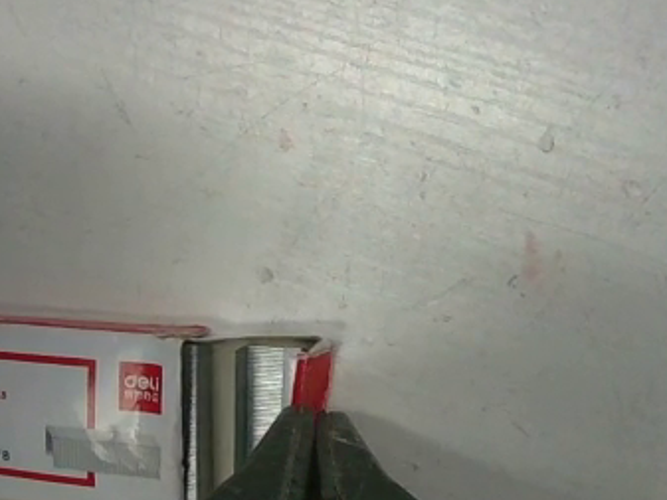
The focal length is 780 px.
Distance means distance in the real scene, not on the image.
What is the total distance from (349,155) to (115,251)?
0.054m

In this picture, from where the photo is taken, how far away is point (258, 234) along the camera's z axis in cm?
15.9

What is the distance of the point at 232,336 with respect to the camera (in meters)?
0.160

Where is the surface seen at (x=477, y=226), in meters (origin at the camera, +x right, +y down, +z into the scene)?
(0.028, -0.004, 0.150)

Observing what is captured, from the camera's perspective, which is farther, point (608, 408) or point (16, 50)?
point (16, 50)

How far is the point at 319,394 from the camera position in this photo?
15.5 cm

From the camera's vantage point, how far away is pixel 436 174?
151mm

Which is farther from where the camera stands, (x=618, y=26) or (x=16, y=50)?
(x=16, y=50)

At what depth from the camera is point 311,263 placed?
0.157 m

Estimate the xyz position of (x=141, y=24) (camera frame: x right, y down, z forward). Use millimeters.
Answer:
(-39, -46, 163)

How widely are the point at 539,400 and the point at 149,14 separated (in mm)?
109

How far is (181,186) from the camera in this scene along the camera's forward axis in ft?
0.532

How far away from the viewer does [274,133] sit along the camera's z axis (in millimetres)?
158

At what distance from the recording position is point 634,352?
14.4 centimetres

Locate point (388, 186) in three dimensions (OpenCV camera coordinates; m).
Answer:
(0.011, -0.012, 0.153)

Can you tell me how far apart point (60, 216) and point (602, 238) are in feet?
0.364

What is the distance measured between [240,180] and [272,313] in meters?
0.028

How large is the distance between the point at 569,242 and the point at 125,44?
0.097m

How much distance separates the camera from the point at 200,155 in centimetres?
16.1

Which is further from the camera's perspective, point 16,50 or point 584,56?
point 16,50

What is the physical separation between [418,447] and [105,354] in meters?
0.065
